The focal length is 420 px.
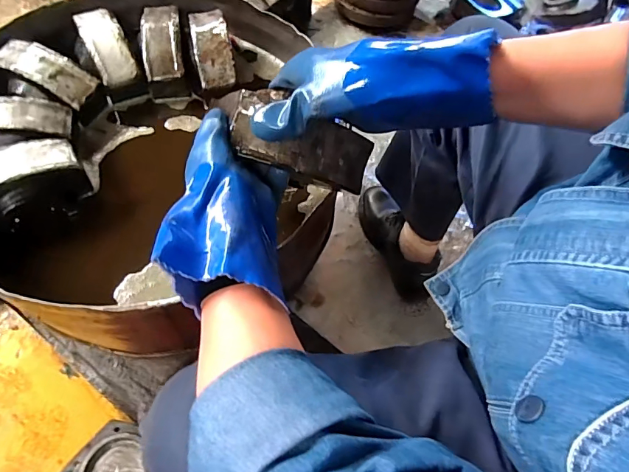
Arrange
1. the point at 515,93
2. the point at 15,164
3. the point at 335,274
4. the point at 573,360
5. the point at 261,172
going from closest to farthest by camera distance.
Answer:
the point at 573,360, the point at 515,93, the point at 261,172, the point at 15,164, the point at 335,274

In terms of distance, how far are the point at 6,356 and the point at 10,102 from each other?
522 mm

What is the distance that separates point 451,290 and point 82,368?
717mm

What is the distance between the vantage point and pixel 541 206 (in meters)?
0.314

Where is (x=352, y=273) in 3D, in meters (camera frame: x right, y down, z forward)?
(0.084, 0.082, 0.924)

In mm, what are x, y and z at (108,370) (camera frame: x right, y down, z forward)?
(-400, 261, 791)

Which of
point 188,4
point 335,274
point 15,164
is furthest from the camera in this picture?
point 335,274

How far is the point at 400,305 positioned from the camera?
910 millimetres

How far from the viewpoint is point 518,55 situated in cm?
33.8

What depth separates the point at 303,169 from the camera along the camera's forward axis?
16.12 inches

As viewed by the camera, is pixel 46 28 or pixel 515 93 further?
pixel 46 28

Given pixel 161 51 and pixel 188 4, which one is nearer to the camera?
pixel 161 51

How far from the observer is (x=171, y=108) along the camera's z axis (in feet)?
2.271

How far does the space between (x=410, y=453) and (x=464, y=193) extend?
0.447 m

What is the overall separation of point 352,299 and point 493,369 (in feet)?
2.018

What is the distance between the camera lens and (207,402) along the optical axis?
0.844 ft

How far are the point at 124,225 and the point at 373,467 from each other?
1.676 feet

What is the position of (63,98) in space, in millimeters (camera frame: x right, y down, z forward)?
(-374, -205, 606)

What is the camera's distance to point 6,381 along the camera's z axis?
0.786 metres

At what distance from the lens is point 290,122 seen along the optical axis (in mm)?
374

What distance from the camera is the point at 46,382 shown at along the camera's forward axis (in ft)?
2.594

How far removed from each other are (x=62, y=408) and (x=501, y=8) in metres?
1.584

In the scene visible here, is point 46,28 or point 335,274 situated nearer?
point 46,28
